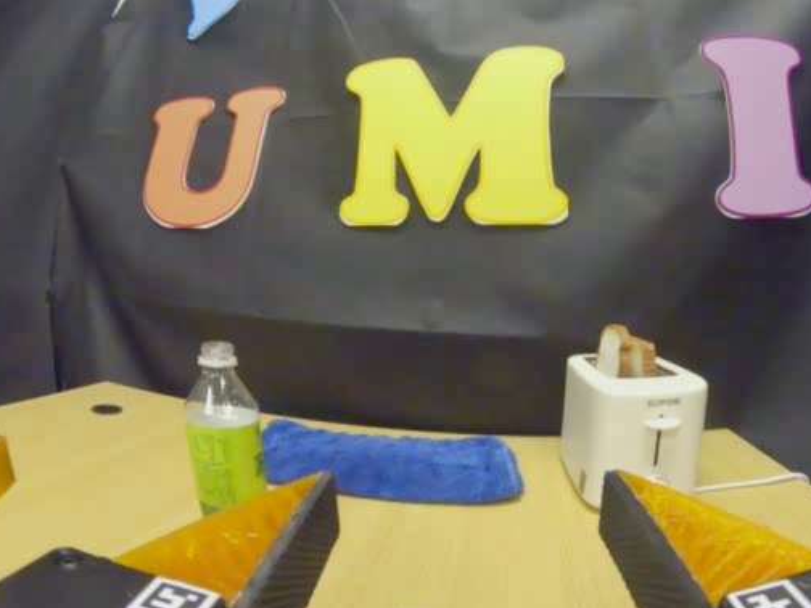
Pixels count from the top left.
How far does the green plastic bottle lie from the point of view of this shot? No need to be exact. 33 centimeters
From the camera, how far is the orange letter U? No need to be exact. 85 centimeters
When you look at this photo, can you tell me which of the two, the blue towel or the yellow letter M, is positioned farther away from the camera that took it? The yellow letter M
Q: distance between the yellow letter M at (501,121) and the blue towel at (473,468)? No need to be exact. 55 centimeters
